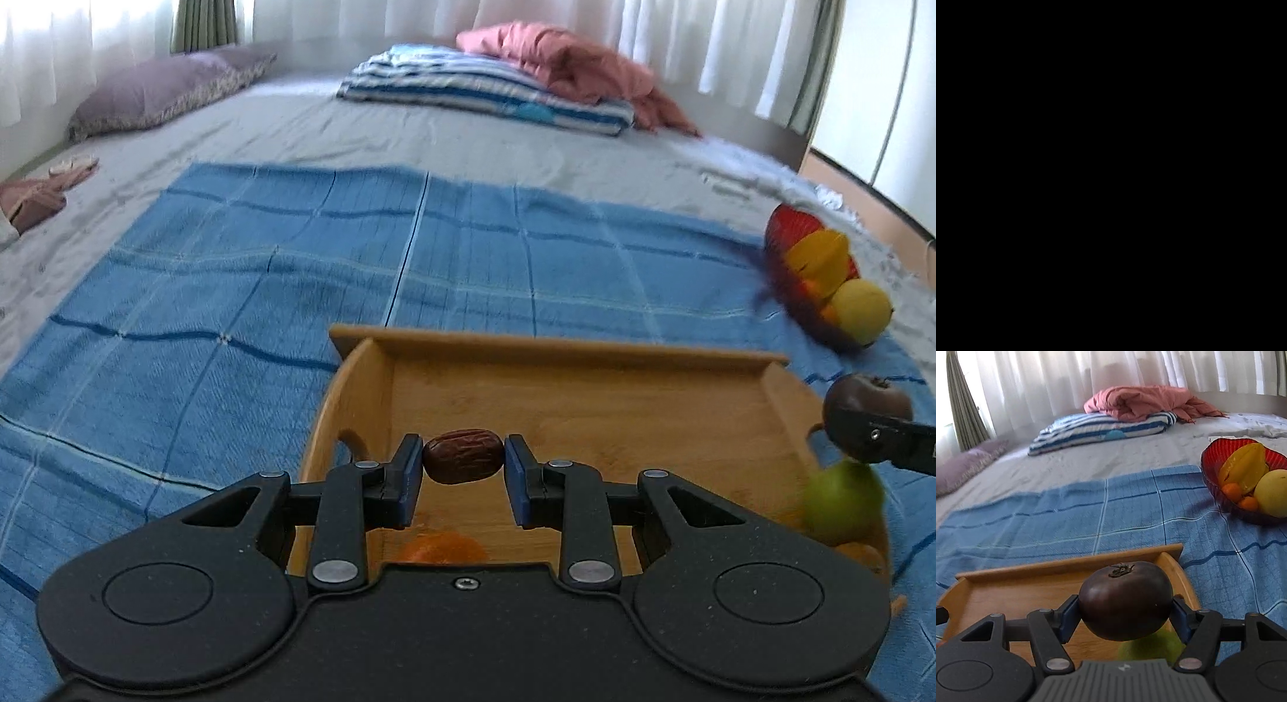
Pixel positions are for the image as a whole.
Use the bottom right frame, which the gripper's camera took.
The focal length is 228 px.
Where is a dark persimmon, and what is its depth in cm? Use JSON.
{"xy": [1125, 604], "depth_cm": 11.5}
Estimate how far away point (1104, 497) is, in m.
0.476
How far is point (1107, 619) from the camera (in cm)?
11.6
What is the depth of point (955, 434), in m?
1.188
